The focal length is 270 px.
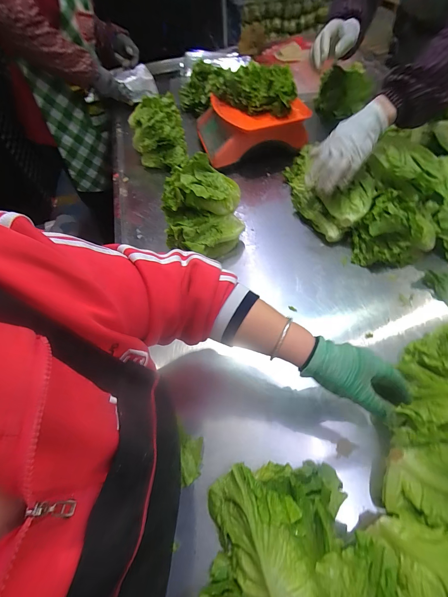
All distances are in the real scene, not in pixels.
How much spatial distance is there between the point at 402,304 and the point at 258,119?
2.014 ft

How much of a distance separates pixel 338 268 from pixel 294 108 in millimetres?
475

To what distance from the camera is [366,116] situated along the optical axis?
53.7 cm

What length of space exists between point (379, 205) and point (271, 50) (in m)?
1.217

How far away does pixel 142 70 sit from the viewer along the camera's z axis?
3.464 ft

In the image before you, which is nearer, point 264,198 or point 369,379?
point 369,379

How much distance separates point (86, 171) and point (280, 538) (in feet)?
4.429

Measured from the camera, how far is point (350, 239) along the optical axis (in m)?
0.645

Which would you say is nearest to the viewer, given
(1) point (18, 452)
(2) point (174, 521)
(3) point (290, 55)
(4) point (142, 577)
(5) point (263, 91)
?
(1) point (18, 452)

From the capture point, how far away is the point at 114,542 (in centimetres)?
21.1

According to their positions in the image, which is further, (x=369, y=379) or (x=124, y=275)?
(x=369, y=379)

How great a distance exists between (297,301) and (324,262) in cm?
12.5

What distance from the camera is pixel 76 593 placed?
0.605 ft

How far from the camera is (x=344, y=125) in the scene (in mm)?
568

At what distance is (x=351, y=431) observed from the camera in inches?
20.50

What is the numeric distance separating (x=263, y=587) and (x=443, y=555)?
0.198 metres

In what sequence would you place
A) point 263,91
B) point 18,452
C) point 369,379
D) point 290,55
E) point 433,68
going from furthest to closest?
point 290,55, point 263,91, point 433,68, point 369,379, point 18,452

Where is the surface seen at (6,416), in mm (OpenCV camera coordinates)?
(-118, 63, 148)

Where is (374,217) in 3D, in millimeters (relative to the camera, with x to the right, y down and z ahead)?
(315, -171, 574)

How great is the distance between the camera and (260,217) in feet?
2.352

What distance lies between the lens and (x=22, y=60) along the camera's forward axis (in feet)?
2.915

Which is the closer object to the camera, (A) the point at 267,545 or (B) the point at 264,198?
(A) the point at 267,545

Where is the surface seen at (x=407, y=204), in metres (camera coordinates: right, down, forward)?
(0.366, -0.187, 0.547)
